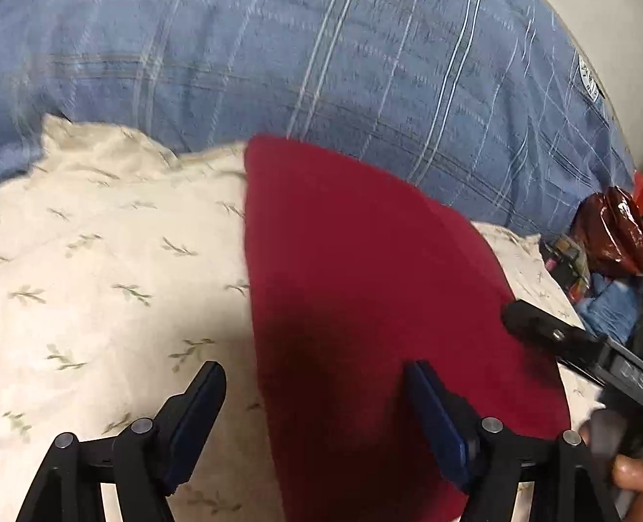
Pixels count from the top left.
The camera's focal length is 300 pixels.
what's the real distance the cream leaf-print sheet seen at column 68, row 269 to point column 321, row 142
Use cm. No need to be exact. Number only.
24
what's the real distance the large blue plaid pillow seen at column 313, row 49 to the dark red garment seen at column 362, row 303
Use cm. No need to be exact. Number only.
23
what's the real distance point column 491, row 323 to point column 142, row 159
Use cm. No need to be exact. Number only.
29
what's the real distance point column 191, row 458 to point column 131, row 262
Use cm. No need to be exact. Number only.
13
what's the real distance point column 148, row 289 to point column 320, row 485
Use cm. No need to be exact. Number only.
13
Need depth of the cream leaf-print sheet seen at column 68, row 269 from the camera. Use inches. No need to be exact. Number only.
5
